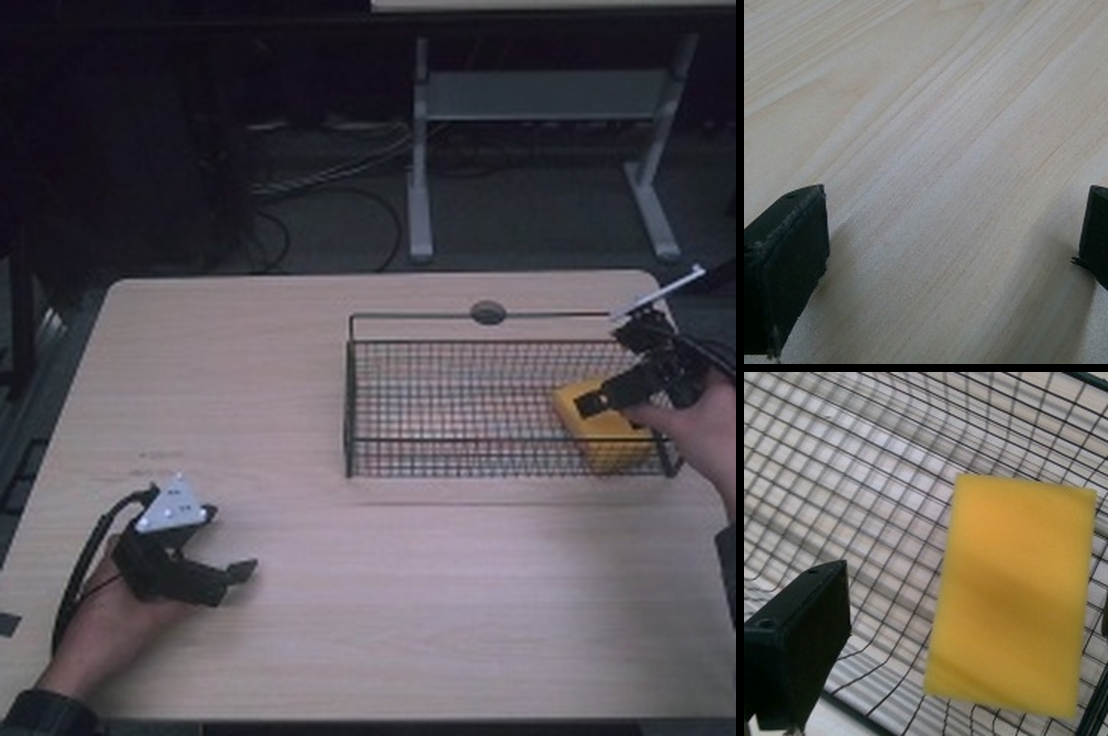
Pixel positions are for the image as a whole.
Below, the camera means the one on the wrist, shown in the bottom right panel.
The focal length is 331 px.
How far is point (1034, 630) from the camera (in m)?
0.14
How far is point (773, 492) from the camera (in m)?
0.21
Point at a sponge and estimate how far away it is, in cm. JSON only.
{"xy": [1011, 595], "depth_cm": 14.7}
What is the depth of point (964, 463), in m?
0.20
